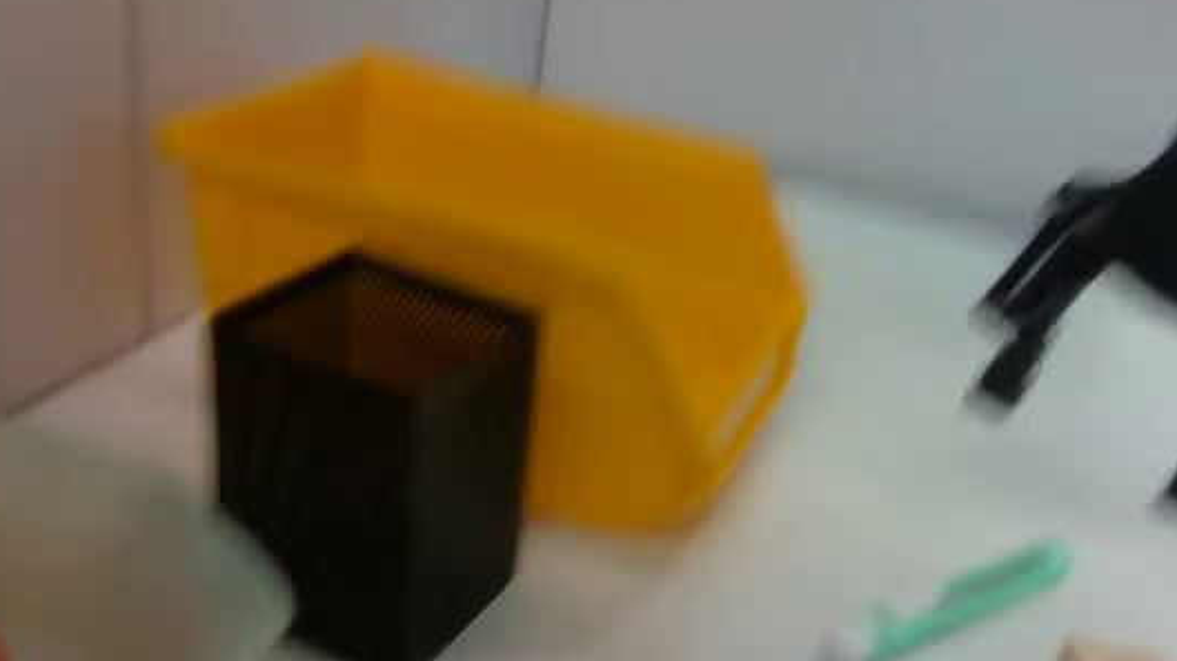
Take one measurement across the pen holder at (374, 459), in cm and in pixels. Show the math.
Real size ≈ 9.6 cm
Edge pixels: (217, 458), (523, 482)
Size in pixels = √((523 - 217)² + (482 - 458)²) = 307 px
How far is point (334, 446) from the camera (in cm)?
37.8
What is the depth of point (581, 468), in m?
0.483
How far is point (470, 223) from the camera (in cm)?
44.7
